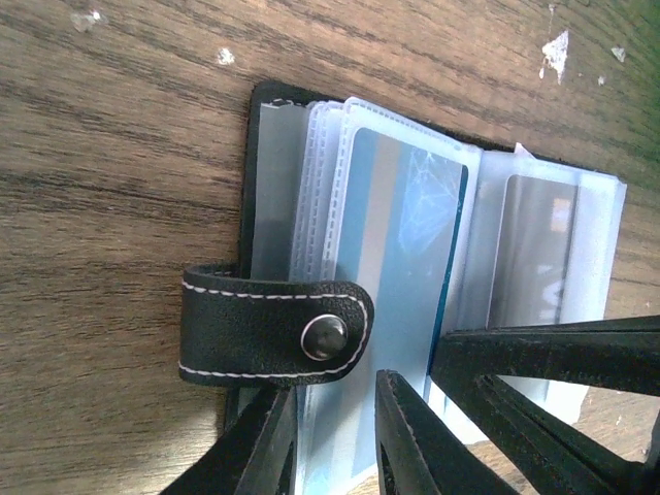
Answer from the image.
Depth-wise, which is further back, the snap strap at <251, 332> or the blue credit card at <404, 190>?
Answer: The blue credit card.
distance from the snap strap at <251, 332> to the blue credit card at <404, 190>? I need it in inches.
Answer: 2.0 in.
